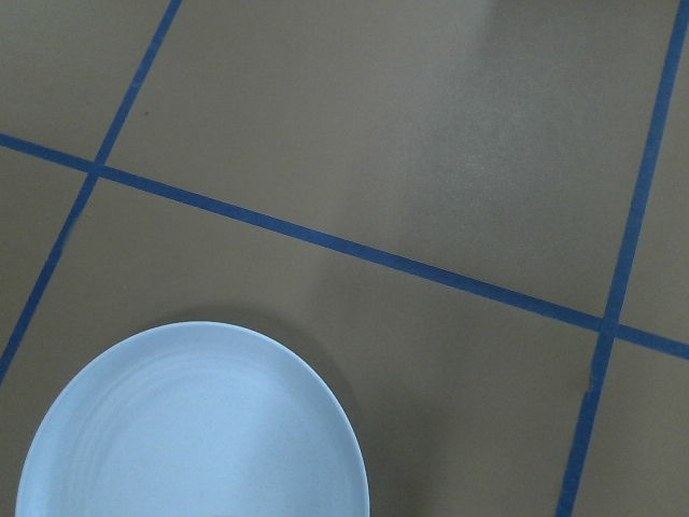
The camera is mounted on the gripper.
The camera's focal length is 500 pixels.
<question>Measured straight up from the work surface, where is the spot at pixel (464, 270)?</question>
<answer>0.0 cm.</answer>
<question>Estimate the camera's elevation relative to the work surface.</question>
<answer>35.2 cm.</answer>
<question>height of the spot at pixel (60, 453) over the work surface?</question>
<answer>1.7 cm.</answer>
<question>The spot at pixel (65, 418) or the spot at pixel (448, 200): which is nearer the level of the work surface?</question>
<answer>The spot at pixel (448, 200).</answer>
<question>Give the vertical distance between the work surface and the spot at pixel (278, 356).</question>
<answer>2.2 cm.</answer>
